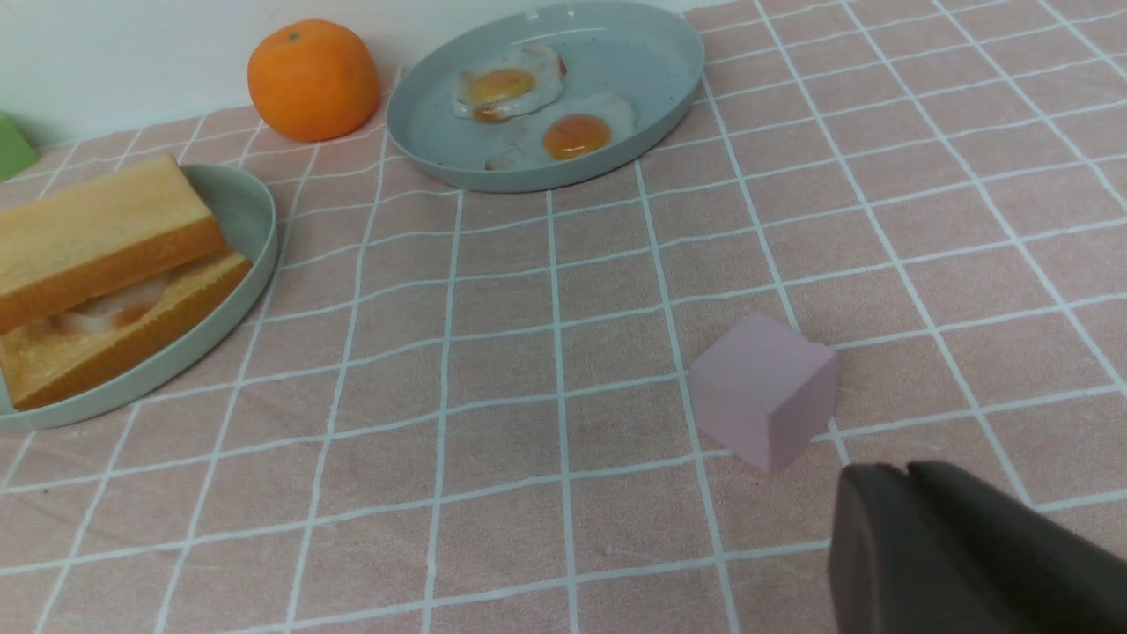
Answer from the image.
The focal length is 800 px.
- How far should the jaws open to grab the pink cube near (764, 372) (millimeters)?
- Roughly 49 mm
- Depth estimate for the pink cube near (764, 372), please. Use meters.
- Roughly 0.256 m
